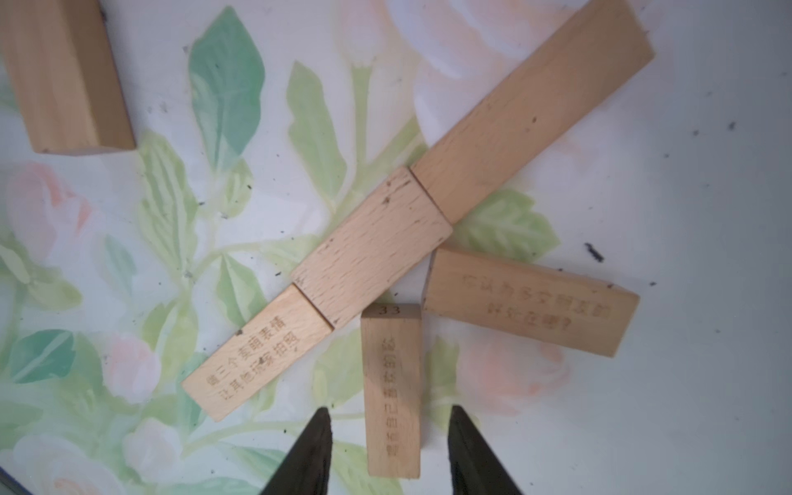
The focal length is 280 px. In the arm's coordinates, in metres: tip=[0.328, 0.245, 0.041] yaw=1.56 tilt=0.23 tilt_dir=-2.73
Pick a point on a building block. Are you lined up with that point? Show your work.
Building block: pixel (392, 335)
Going straight down, the gripper lands at: (395, 370)
Error right in the picture ≈ -0.002 m
Error up in the picture ≈ 0.015 m
Picture right, in the arm's axes = (cos(yaw), sin(yaw)) = (cos(1.56), sin(1.56)) = (0.011, 1.000)
Picture up, in the arm's axes = (-sin(yaw), cos(yaw)) = (-1.000, 0.011)
Move = error right × picture right + error up × picture up = -0.002 × (0.011, 1.000) + 0.015 × (-1.000, 0.011) = (-0.015, -0.002) m
Target = tip + move = (0.328, 0.245) + (-0.015, -0.002) = (0.313, 0.243) m
Length of the move = √((-0.015)² + (-0.002)²) = 0.015 m
Lined up (within 0.02 m)? 0.015 < 0.02, so yes
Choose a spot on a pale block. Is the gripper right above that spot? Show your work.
Pale block: pixel (397, 225)
Going straight down, the gripper lands at: (395, 370)
Error right in the picture ≈ -0.001 m
Error up in the picture ≈ 0.058 m
Picture right, in the arm's axes = (cos(yaw), sin(yaw)) = (cos(1.56), sin(1.56)) = (0.011, 1.000)
Picture up, in the arm's axes = (-sin(yaw), cos(yaw)) = (-1.000, 0.011)
Move = error right × picture right + error up × picture up = -0.001 × (0.011, 1.000) + 0.058 × (-1.000, 0.011) = (-0.058, 0.000) m
Target = tip + move = (0.328, 0.245) + (-0.058, 0.000) = (0.270, 0.245) m
Length of the move = √((-0.058)² + 0.000²) = 0.058 m
Lined up (within 0.02 m)? 0.058 ≥ 0.02, so no
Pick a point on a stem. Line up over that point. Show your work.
Stem: pixel (248, 246)
Going straight down, the gripper lands at: (395, 370)
Error right in the picture ≈ -0.069 m
Error up in the picture ≈ 0.046 m
Picture right, in the arm's axes = (cos(yaw), sin(yaw)) = (cos(1.56), sin(1.56)) = (0.011, 1.000)
Picture up, in the arm's axes = (-sin(yaw), cos(yaw)) = (-1.000, 0.011)
Move = error right × picture right + error up × picture up = -0.069 × (0.011, 1.000) + 0.046 × (-1.000, 0.011) = (-0.047, -0.068) m
Target = tip + move = (0.328, 0.245) + (-0.047, -0.068) = (0.281, 0.177) m
Length of the move = √((-0.047)² + (-0.068)²) = 0.083 m
Lined up before the move (within 0.02 m)? 0.083 ≥ 0.02, so no
